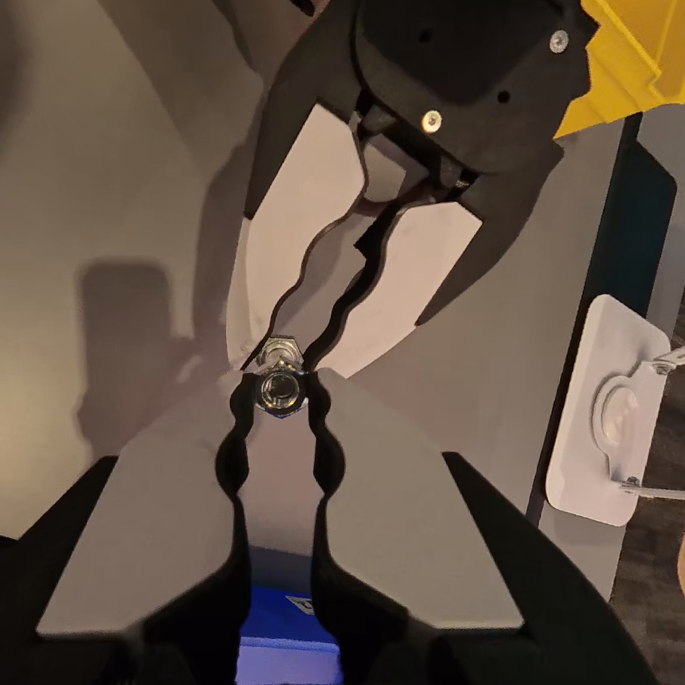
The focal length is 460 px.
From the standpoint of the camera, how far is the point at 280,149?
154 mm

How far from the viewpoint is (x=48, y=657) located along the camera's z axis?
0.051 m

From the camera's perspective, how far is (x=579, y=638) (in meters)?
0.062

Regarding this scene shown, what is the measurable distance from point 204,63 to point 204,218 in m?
0.093

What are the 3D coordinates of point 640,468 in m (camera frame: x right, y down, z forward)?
(0.328, 0.149, 0.554)

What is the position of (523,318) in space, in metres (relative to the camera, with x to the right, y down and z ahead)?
(0.161, -0.016, 0.461)

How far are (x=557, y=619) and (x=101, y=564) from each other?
68 mm

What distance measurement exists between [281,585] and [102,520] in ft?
0.916

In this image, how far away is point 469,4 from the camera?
154 mm

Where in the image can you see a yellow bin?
(643, 29)

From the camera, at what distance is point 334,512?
0.079 metres

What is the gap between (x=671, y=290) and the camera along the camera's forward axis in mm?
601

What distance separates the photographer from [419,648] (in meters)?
0.059

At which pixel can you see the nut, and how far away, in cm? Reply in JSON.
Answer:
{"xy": [277, 396], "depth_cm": 13.7}

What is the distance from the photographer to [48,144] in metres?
0.249
